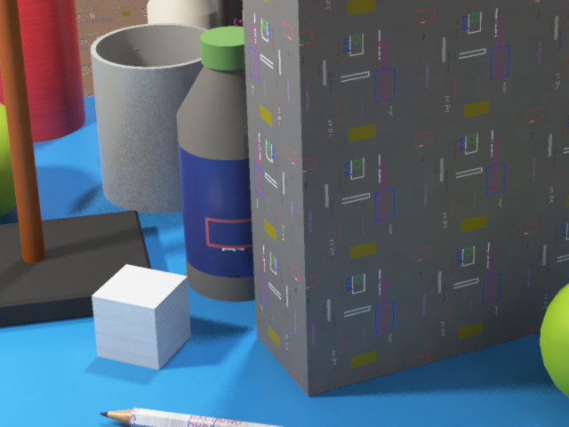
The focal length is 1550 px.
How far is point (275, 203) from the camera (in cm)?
73.7
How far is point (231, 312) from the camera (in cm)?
82.6
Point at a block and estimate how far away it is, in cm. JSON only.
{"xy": [141, 316], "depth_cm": 76.6}
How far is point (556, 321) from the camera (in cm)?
71.0
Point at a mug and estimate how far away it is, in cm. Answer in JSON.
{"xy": [143, 111], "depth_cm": 90.6}
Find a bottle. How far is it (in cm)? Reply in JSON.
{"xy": [217, 172], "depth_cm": 80.3}
